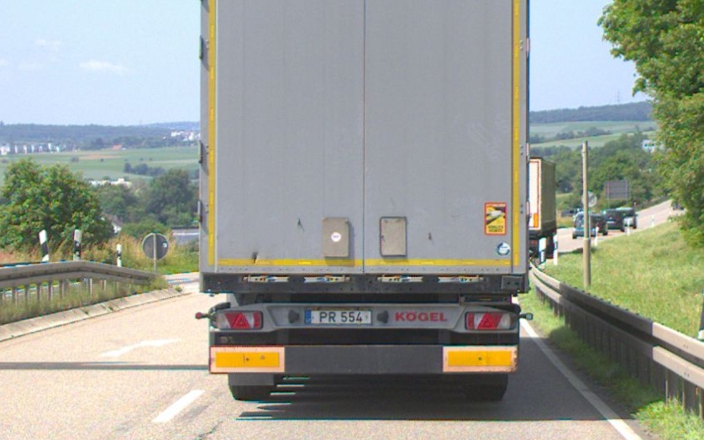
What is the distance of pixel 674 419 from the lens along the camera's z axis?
71.6ft

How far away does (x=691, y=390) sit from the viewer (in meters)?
22.6

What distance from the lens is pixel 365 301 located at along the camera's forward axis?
2502 cm

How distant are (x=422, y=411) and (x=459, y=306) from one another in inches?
46.5

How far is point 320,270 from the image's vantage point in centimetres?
2154

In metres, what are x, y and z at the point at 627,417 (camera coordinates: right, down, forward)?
(2.22, 1.58, 23.11)

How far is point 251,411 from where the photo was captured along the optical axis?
2373 centimetres

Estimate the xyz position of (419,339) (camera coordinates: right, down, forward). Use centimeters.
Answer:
(56, 98, 2387)

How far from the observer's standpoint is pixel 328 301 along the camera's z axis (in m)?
25.0

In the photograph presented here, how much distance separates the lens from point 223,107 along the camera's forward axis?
21211 mm

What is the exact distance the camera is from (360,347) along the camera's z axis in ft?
73.6

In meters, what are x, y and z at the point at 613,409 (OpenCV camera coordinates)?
(2.20, 1.58, 24.17)

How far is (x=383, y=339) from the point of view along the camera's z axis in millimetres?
24330

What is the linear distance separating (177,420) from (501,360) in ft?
8.70

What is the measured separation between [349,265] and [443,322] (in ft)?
2.89

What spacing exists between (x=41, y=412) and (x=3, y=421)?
1110mm

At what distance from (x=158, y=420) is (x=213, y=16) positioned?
3.27 m
